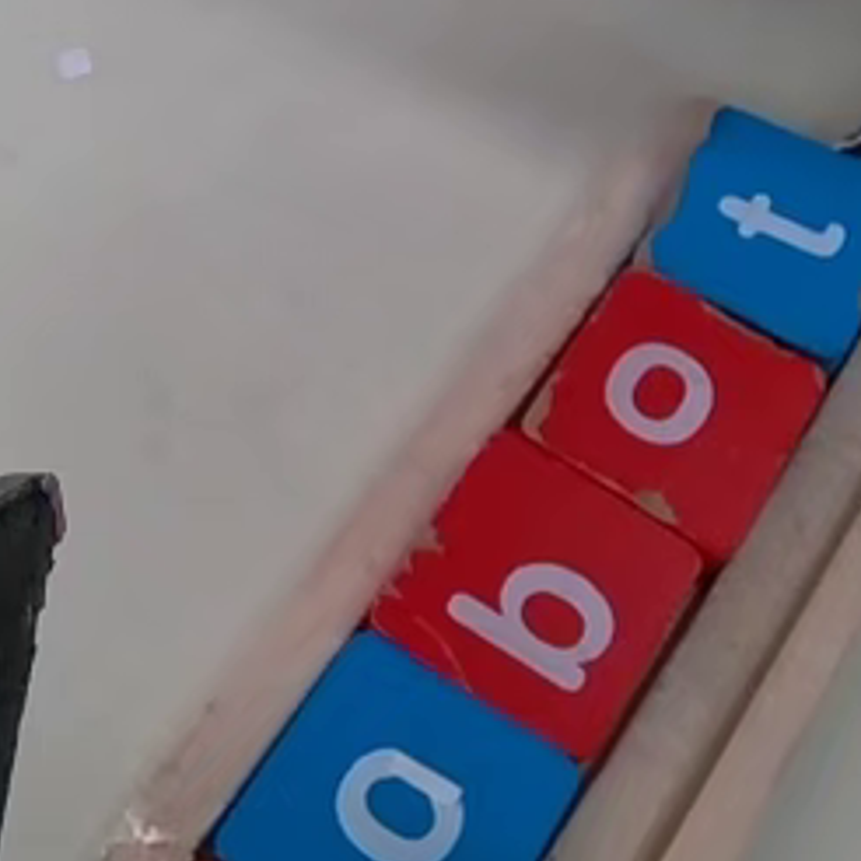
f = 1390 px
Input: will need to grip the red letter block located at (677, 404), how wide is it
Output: 3.1 cm.
